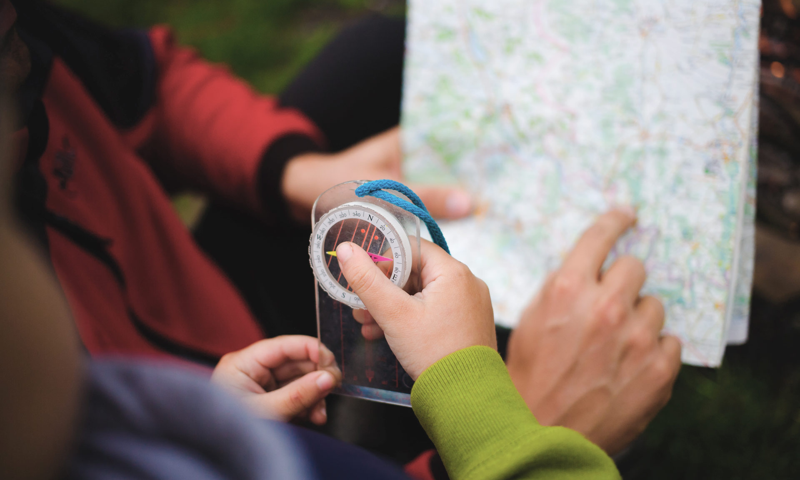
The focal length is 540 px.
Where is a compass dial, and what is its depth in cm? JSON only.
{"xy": [363, 235], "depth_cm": 28.1}
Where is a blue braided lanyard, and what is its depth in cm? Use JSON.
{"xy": [404, 205], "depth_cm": 28.4}
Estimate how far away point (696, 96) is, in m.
0.405
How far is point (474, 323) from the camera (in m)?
0.284
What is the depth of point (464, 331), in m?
0.280
